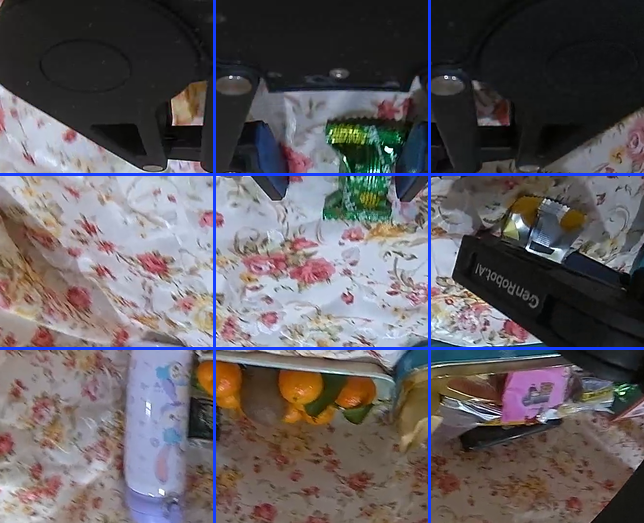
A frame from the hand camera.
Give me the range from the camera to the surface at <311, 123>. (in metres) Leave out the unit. 0.144
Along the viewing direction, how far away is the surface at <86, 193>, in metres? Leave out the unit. 0.173
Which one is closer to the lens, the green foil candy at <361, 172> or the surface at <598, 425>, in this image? green foil candy at <361, 172>
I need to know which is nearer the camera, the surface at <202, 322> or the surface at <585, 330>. surface at <585, 330>
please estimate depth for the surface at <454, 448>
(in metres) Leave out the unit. 0.394
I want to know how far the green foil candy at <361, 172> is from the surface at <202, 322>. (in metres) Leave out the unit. 0.176
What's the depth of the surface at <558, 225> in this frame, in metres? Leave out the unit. 0.169
